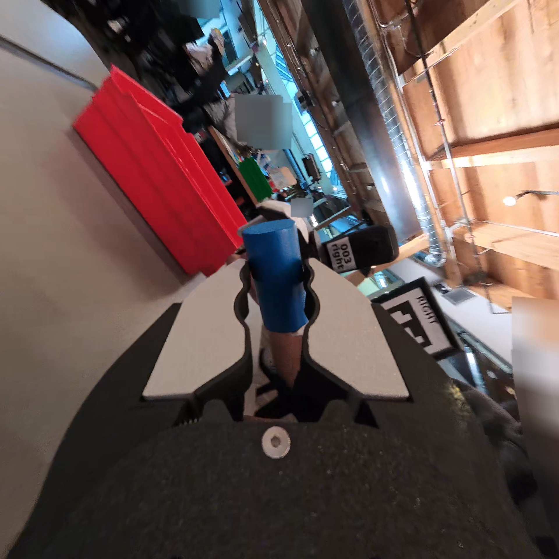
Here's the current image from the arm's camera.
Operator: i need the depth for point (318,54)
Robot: Roughly 496.2 cm.
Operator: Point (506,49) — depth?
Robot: 229.3 cm.
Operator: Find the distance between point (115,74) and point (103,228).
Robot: Estimated: 20.7 cm.
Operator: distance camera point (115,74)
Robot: That's 30.6 cm.
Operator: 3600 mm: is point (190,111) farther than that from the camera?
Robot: No.
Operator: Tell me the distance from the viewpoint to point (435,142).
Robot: Close to 363.3 cm.
